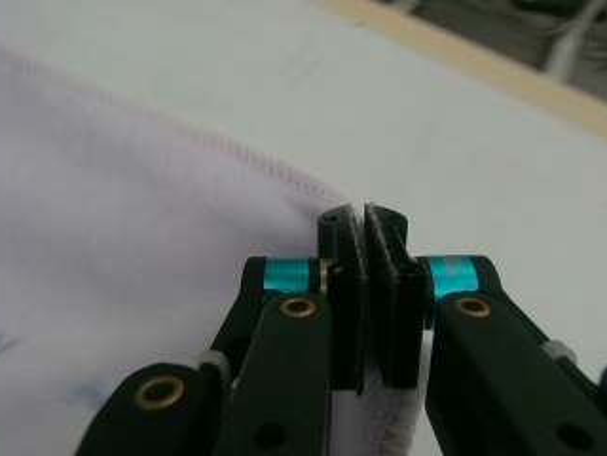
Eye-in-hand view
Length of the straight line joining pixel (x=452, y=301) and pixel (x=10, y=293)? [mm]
Straight line: 133 millimeters.
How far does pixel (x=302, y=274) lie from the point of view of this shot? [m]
I'd estimate 0.082 meters.
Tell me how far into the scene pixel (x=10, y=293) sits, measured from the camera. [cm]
Pixel (x=10, y=293) sits about 13.1 centimeters away.
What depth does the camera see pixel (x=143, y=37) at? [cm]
21.3 centimeters, roughly.
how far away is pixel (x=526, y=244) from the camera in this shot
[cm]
17.1 centimeters from the camera.
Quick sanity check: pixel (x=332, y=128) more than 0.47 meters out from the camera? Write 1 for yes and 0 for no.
0
